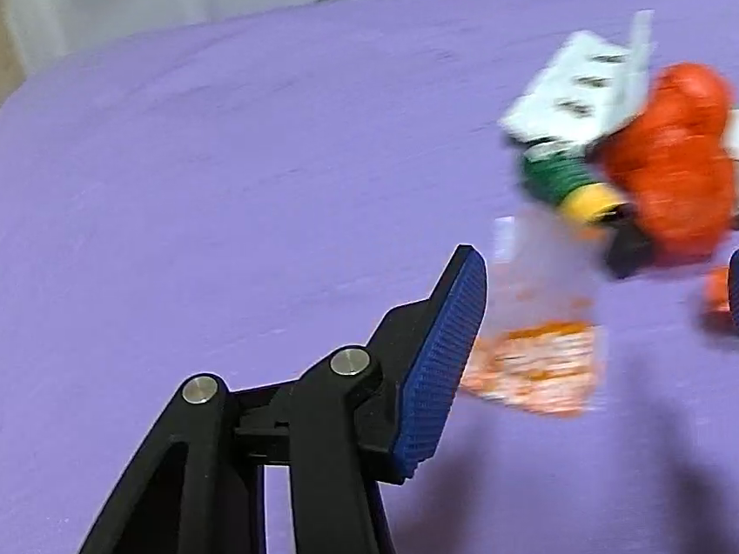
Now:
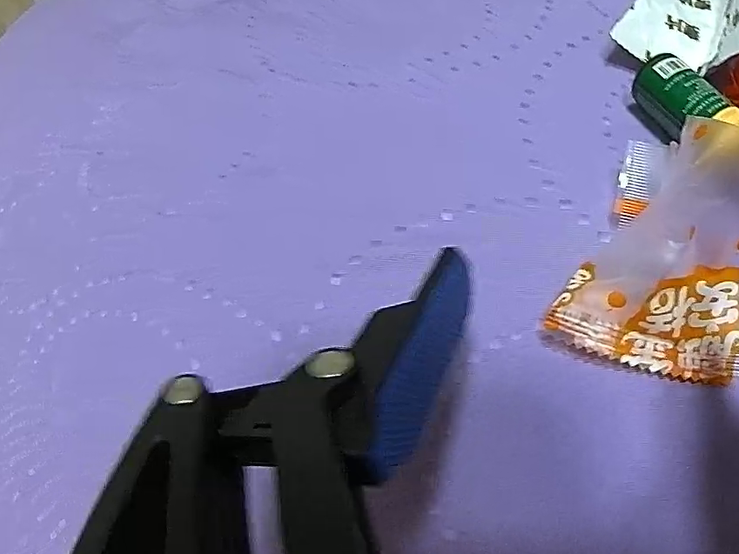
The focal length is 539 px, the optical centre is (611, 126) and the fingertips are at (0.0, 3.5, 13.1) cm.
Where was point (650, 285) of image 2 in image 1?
[504, 336]
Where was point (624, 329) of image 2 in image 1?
[488, 369]
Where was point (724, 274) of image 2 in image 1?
[568, 328]
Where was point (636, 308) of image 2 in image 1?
[493, 353]
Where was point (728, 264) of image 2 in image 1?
[572, 320]
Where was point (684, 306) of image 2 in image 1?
[535, 353]
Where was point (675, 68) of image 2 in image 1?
[549, 150]
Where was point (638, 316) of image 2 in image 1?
[494, 359]
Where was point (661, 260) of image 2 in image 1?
[508, 317]
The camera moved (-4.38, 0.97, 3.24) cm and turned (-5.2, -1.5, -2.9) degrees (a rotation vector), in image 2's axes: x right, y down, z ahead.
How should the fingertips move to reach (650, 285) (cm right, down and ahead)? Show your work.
Same point in image 1: (504, 336)
Lens distortion: too large to triangulate
Depth by eye ≈ 13.3 cm
Right of the camera ≈ 1.0 cm
Down from the camera ≈ 4.1 cm
From the fingertips = (right, down, depth) - fingertips = (1.0, 4.1, 13.3) - (0.0, 3.5, 13.1) = (1.0, 0.6, 0.2) cm
Between the fingers? yes
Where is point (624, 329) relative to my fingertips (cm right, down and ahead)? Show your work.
Same point in image 1: (488, 369)
Lens distortion: too large to triangulate
Depth by eye ≈ 13.4 cm
Right of the camera ≈ 0.3 cm
Down from the camera ≈ 5.3 cm
From the fingertips = (right, down, depth) - fingertips = (0.3, 5.3, 13.4) - (0.0, 3.5, 13.1) = (0.3, 1.8, 0.3) cm
Between the fingers? no
